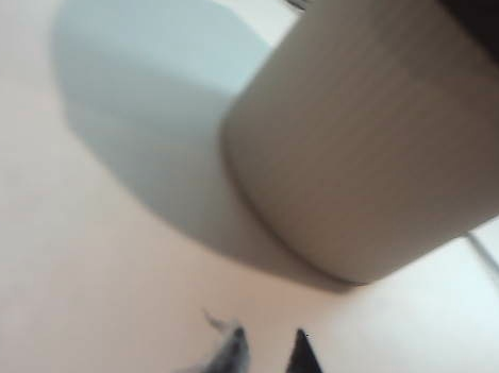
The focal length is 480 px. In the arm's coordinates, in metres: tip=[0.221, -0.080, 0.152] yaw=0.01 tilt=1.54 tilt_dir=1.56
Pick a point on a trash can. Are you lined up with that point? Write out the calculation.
Trash can: pixel (392, 133)
Going straight down, the gripper lands: below the image
Gap right in the image ≈ 0.065 m
Gap up in the image ≈ 0.166 m
Image right, in the arm's axes = (cos(yaw), sin(yaw)) = (cos(0.01), sin(0.01)) = (1.000, 0.010)
Image up, in the arm's axes = (-sin(yaw), cos(yaw)) = (-0.010, 1.000)
Move = gap right × image right + gap up × image up = 0.065 × (1.000, 0.010) + 0.166 × (-0.010, 1.000) = (0.063, 0.167) m
Target = tip + move = (0.221, -0.080) + (0.063, 0.167) = (0.284, 0.087) m
Distance to move = √(0.063² + 0.167²) = 0.178 m
Lined up (within 0.02 m)? 0.178 ≥ 0.02, so no
